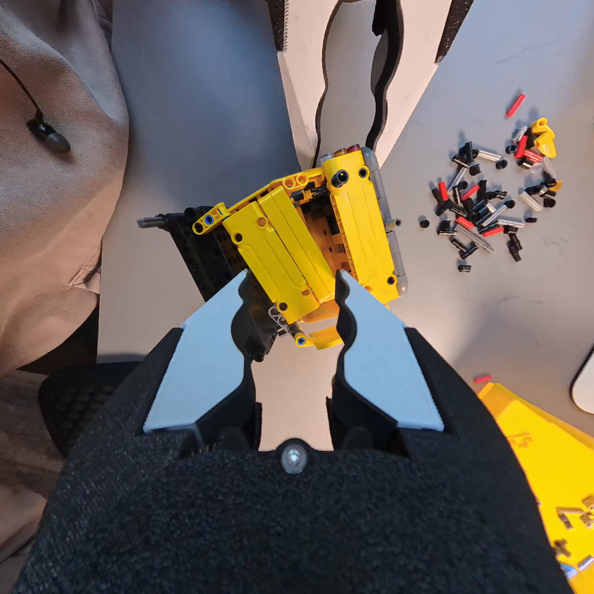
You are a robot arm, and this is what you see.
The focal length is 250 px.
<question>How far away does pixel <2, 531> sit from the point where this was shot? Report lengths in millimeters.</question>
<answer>1376 millimeters.</answer>
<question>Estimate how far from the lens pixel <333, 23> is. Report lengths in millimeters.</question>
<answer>200 millimeters.</answer>
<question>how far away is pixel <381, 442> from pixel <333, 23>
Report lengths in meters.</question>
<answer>0.290 meters.</answer>
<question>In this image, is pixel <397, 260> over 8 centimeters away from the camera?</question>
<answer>Yes.</answer>
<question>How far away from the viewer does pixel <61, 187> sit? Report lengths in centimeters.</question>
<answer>18.8 centimeters.</answer>
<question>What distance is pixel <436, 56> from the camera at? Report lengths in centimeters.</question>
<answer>12.0 centimeters.</answer>
